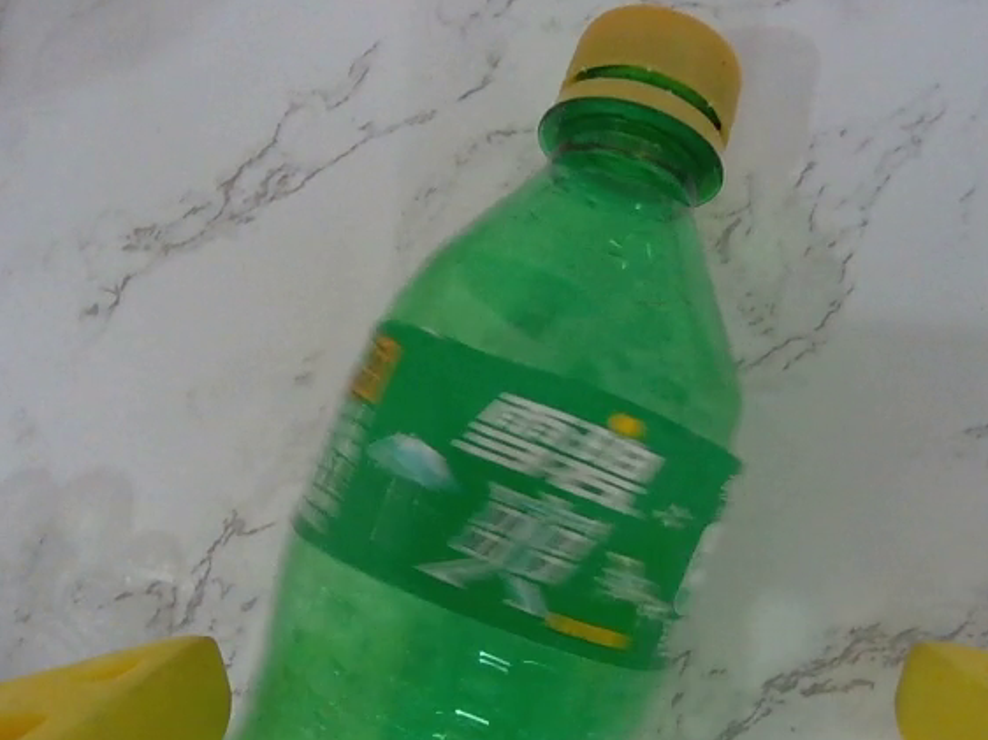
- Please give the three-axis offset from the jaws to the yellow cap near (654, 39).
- 1.6 cm to the right, 8.1 cm up, 6.9 cm forward
